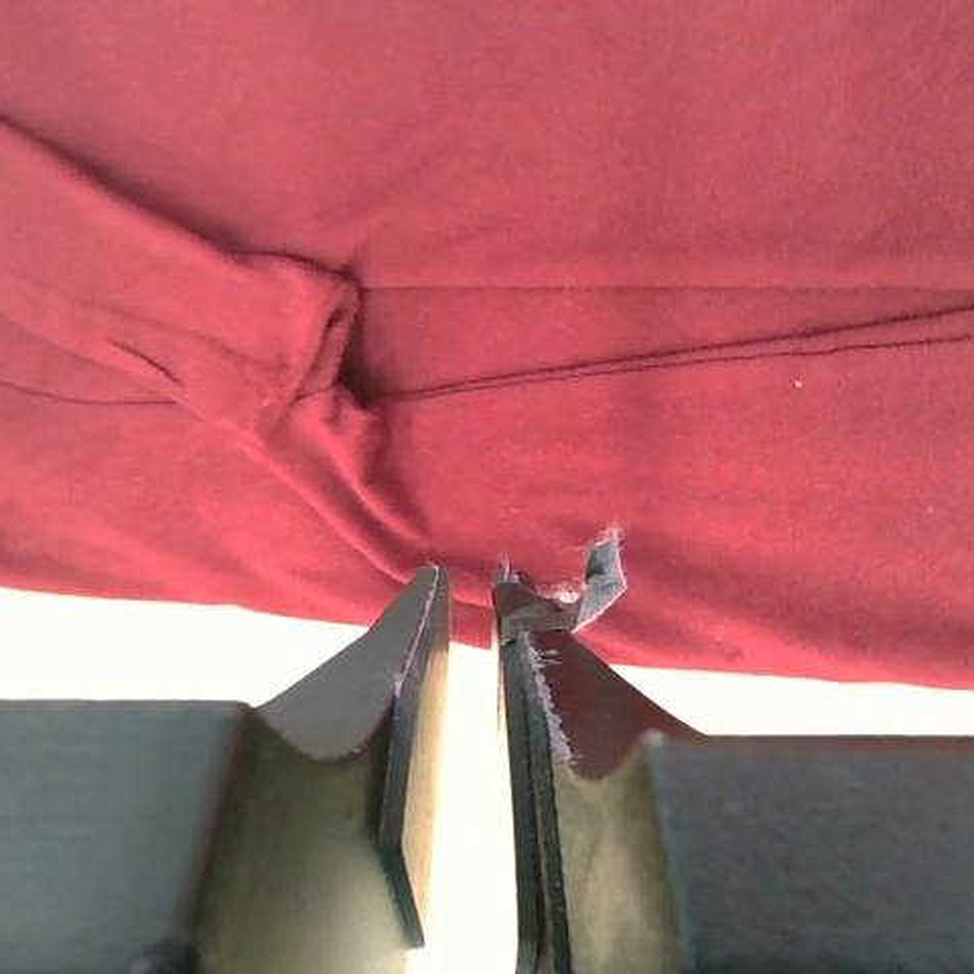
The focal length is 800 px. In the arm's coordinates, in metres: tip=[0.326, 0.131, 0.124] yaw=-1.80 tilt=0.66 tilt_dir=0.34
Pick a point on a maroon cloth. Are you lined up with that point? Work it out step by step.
Maroon cloth: pixel (281, 303)
Where the gripper would land if lowered straight down: (613, 436)
Gap right in the picture ≈ -0.111 m
Gap up in the picture ≈ 0.037 m
Picture right, in the arm's axes = (cos(yaw), sin(yaw)) = (cos(-1.80), sin(-1.80)) = (-0.227, -0.974)
Picture up, in the arm's axes = (-sin(yaw), cos(yaw)) = (0.974, -0.227)
Move = gap right * picture right + gap up * picture up = -0.111 * (-0.227, -0.974) + 0.037 * (0.974, -0.227) = (0.061, 0.100) m
Goal = tip + move = (0.326, 0.131) + (0.061, 0.100) = (0.387, 0.231) m
Distance to move = sqrt(0.061^2 + 0.100^2) = 0.117 m
Lined up (within 0.02 m)? 0.117 >= 0.02, so no
